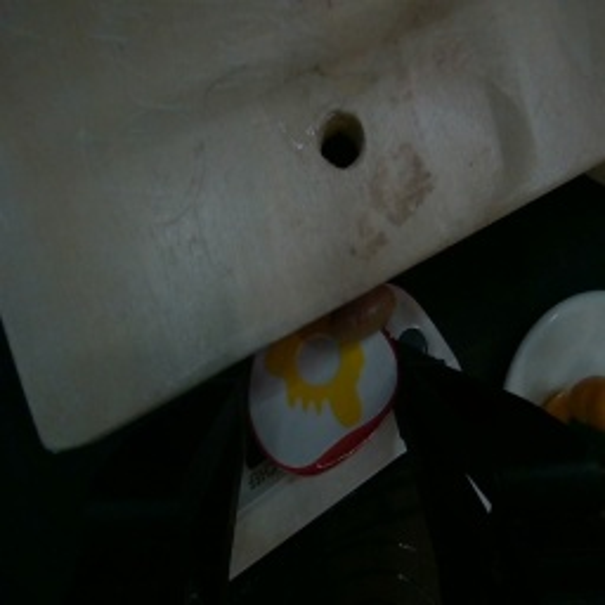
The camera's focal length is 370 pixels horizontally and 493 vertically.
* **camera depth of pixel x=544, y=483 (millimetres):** 71
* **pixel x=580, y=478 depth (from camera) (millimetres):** 71
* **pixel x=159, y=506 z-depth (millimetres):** 70
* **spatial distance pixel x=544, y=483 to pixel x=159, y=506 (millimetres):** 74
